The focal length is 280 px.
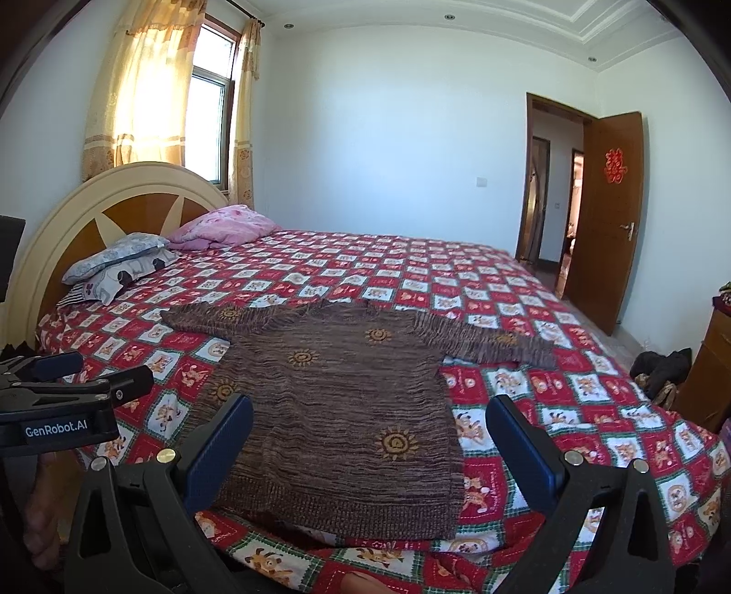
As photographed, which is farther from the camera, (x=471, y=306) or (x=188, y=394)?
(x=471, y=306)

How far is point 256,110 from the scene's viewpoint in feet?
6.574

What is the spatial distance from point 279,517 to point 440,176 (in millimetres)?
2571

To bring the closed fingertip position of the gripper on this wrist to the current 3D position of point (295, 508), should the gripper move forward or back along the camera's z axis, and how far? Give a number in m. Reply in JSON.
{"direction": "forward", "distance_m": 0.123}

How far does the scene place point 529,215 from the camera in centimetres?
351.6

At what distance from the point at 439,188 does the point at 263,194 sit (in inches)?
66.04

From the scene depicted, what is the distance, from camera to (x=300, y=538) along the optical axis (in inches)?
9.37

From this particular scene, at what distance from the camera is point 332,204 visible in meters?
2.447

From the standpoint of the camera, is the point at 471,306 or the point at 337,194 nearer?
the point at 471,306

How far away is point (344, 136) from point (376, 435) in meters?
2.560

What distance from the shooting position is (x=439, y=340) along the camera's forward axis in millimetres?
533

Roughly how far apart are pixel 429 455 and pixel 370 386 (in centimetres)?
14.6

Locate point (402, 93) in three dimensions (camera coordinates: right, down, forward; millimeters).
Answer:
(311, -1981, 1940)

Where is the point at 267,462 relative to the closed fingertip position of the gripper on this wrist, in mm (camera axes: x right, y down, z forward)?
(-121, 139, 155)

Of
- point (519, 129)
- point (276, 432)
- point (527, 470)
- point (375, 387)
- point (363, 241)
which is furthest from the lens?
point (519, 129)

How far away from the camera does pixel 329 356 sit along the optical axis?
0.482m

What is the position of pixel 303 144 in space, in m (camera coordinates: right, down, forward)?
(-0.604, -1.585, 2.235)

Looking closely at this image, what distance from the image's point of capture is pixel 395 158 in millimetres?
2216

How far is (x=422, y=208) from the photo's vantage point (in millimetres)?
2369

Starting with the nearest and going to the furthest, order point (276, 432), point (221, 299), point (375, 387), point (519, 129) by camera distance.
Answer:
point (276, 432) < point (375, 387) < point (221, 299) < point (519, 129)

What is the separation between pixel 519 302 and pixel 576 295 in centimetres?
240.5

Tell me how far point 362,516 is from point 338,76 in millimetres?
2963

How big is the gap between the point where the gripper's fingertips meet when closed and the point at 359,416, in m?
0.263

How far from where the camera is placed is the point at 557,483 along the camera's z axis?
0.059 meters

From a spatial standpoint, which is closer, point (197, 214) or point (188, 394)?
point (188, 394)

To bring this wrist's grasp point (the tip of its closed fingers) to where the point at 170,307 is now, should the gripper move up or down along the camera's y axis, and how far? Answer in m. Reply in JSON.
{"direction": "up", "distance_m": 0.056}

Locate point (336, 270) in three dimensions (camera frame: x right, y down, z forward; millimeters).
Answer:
(-115, -157, 997)
